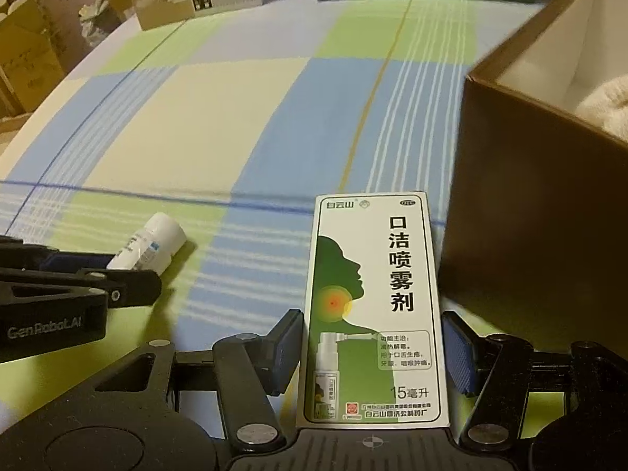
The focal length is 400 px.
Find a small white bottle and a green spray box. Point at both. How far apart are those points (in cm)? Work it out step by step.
Small white bottle: at (151, 250), depth ≈ 19.1 cm
Green spray box: at (371, 364), depth ≈ 12.6 cm
Gap in the image plane ≈ 12.4 cm
Depth gap = 19.1 − 12.6 = 6.5 cm
Distance = √(gap in the image plane² + depth gap²) = √(12.4² + 6.5²) = 14.0 cm
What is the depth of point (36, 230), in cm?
23.1
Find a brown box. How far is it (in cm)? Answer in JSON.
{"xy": [573, 235], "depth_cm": 10.9}
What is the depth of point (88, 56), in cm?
41.2
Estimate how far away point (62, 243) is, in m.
0.222
